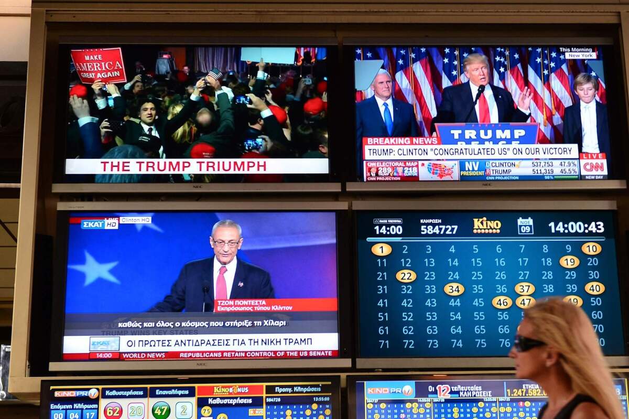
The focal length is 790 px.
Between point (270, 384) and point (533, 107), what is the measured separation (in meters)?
2.33

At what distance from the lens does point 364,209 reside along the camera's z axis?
475 centimetres

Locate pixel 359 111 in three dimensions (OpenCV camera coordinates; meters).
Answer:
(0.28, -0.61, 4.91)

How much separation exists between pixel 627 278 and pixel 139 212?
9.63 feet

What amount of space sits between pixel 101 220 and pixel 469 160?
2.24 meters

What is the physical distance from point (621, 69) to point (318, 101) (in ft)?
6.38

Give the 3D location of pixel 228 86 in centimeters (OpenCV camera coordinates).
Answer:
(-53, -76, 492)

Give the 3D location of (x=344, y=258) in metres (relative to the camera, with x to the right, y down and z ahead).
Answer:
(0.18, 0.29, 4.69)

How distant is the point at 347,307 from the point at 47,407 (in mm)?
1760

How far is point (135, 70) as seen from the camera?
494 cm

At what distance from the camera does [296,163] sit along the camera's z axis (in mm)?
4820

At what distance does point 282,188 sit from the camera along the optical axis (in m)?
4.77

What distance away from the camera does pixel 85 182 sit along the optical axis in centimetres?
476

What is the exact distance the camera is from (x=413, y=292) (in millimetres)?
4637

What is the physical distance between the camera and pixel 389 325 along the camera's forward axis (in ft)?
15.1

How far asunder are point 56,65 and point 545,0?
3.19m

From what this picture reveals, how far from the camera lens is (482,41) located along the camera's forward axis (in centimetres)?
505

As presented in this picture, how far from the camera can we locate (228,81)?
4930mm
